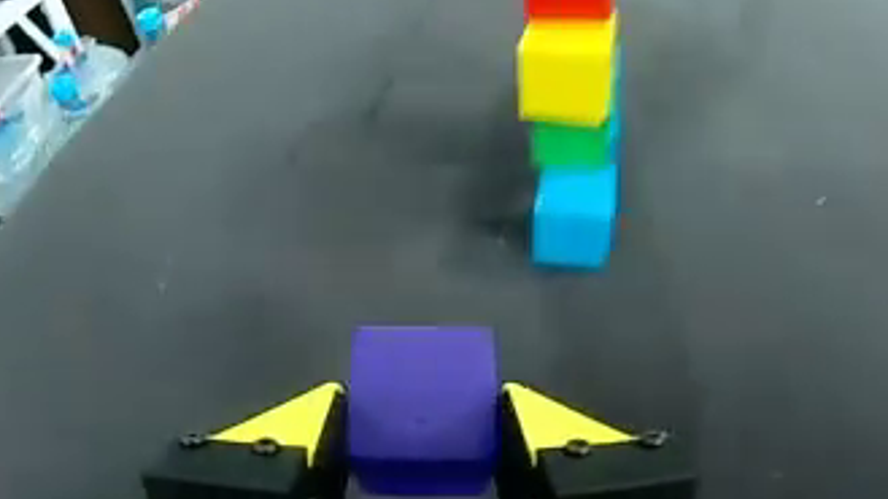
Query: If I poke the left side of the purple cube at (422, 392), as seen in the image, does it move closer to the yellow cube at (565, 55)?
Result: Yes.
Query: Working rightmost-first in the camera view, which should be grasped before the other, the purple cube at (422, 392) or the blue cube at (576, 198)?
Result: The blue cube.
